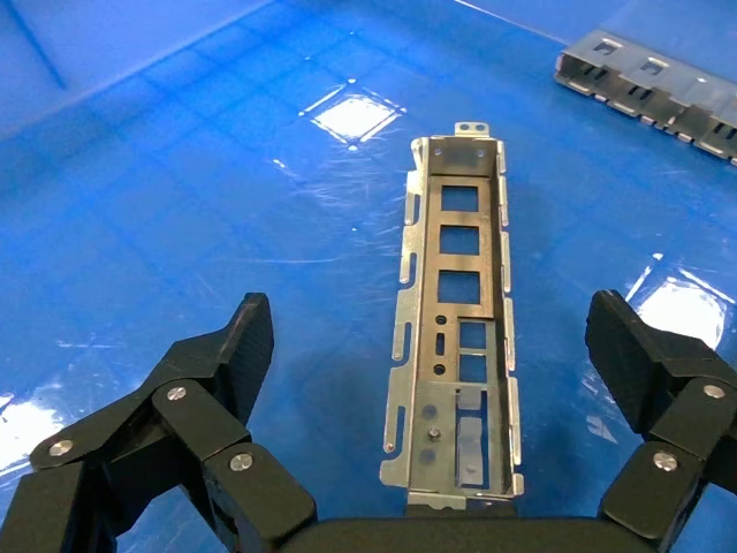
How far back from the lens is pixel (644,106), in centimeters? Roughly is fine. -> 22cm.
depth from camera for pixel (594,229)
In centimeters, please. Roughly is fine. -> 19cm.
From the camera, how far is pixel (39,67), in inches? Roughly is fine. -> 9in.
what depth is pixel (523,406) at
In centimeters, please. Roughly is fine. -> 15cm.
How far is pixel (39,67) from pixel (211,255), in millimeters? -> 127mm.
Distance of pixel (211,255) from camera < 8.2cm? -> No.
